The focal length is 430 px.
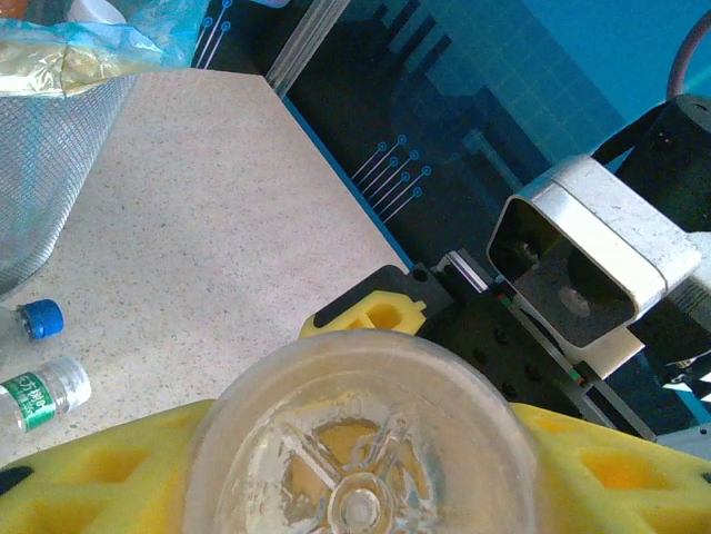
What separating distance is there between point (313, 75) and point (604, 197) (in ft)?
2.768

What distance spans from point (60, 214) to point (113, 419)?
178 mm

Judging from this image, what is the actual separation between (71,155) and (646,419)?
2.581ft

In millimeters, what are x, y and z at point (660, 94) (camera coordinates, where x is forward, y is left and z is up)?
(575, -410, 231)

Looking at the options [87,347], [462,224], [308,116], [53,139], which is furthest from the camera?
[308,116]

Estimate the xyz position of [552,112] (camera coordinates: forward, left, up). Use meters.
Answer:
(0.654, -0.300, 0.233)

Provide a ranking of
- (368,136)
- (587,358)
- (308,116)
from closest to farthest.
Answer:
(587,358)
(368,136)
(308,116)

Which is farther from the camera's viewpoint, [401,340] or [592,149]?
[592,149]

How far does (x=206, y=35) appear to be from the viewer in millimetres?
691

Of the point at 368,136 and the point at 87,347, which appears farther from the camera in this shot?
the point at 368,136

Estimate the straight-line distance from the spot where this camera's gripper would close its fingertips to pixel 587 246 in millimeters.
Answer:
66

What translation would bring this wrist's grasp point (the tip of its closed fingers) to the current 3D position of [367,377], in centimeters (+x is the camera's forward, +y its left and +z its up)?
(-2.0, -0.1, 1.6)

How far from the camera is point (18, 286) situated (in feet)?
1.232

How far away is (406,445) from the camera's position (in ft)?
0.234

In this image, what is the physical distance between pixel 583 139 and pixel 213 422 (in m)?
0.710

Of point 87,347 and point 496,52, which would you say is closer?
point 87,347

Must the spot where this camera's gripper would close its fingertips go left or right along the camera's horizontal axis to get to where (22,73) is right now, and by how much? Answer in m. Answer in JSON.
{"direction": "left", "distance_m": 0.138}

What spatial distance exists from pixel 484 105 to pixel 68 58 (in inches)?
25.19

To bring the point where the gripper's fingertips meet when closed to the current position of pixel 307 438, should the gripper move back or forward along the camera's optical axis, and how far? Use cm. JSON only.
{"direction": "back", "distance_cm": 2.2}

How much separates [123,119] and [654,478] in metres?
0.652

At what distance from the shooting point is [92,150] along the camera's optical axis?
298 mm

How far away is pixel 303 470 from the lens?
0.230 feet

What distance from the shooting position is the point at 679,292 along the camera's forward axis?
100 millimetres

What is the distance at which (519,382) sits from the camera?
155 mm

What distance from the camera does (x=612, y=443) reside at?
0.230 feet

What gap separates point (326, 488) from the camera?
0.069 metres

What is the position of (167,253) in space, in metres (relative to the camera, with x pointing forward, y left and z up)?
(0.496, 0.217, 0.015)
